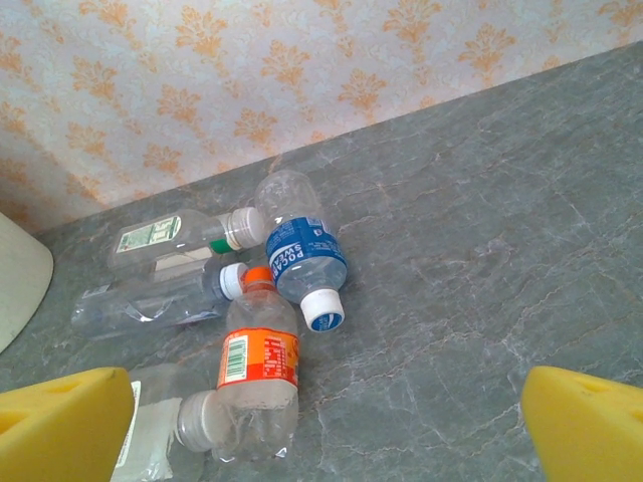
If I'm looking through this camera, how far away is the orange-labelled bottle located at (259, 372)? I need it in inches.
10.6 in

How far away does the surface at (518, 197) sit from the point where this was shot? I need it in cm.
34.5 cm

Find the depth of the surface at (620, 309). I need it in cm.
26.4 cm

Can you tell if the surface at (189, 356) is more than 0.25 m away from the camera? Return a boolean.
true

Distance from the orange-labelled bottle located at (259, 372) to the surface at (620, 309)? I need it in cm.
24.9 cm

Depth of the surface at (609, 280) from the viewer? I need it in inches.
10.9 in

